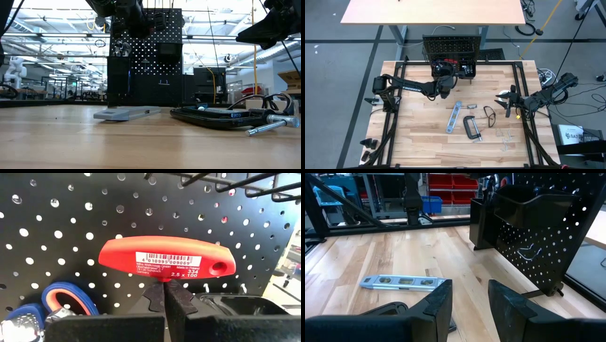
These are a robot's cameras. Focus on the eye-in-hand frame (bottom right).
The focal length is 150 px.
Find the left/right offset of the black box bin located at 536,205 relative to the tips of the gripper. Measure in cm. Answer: Right: 11 cm
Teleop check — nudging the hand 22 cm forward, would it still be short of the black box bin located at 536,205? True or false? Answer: False
